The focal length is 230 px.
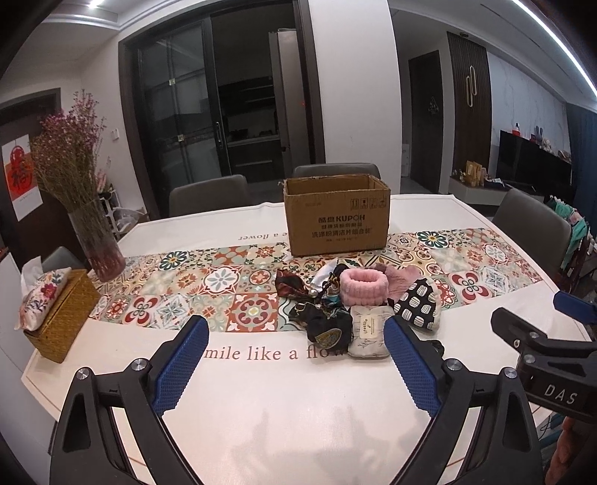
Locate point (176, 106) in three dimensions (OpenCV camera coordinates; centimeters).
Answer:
(-93.6, -115.7, 134.9)

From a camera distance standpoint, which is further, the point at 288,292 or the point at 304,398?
the point at 288,292

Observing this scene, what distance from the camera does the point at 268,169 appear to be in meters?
3.420

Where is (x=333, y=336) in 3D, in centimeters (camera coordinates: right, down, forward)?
(5.2, 11.4, 29.9)

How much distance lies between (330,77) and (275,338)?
159.1cm

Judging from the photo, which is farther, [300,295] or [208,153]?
[208,153]

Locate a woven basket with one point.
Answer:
(62, 317)

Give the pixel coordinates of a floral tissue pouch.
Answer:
[38,298]

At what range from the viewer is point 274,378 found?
0.295 meters

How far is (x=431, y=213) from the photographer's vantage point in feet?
2.234

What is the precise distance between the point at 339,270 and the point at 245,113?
3.697 m

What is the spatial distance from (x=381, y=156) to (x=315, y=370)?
1612 mm

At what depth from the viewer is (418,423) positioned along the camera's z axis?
8.02 inches

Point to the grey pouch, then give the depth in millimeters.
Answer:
(368, 331), 325 millimeters

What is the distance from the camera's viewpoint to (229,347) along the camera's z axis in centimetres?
34.5

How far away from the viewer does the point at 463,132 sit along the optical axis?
1907 millimetres

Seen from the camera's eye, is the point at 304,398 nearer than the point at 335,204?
Yes

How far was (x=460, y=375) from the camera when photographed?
0.057 m

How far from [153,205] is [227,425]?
2.046 meters

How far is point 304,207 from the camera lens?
0.472 m
